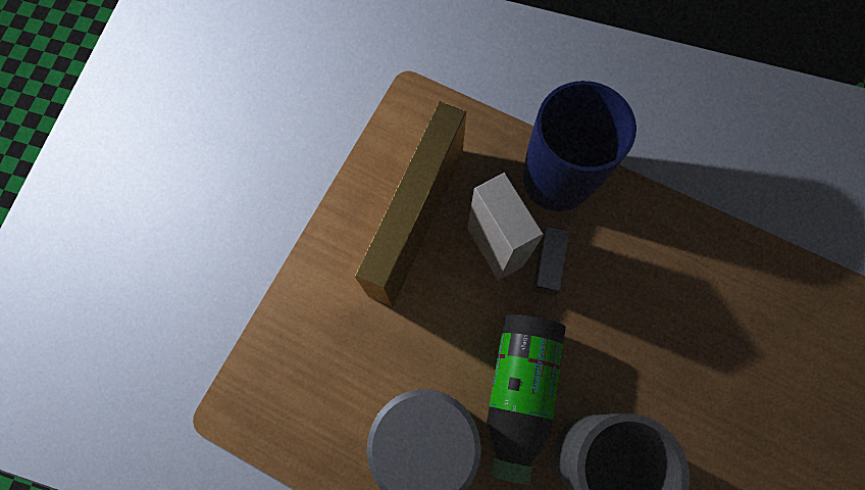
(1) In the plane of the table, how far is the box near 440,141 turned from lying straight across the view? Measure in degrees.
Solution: 66
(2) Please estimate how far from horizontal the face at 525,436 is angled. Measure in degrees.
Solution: 27
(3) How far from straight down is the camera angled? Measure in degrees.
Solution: 15
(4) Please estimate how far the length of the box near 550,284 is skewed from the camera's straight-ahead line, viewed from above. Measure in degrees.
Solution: 14
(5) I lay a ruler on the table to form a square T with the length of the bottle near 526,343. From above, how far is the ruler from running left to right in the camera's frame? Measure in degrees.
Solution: 14
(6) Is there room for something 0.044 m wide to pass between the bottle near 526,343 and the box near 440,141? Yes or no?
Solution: Yes.
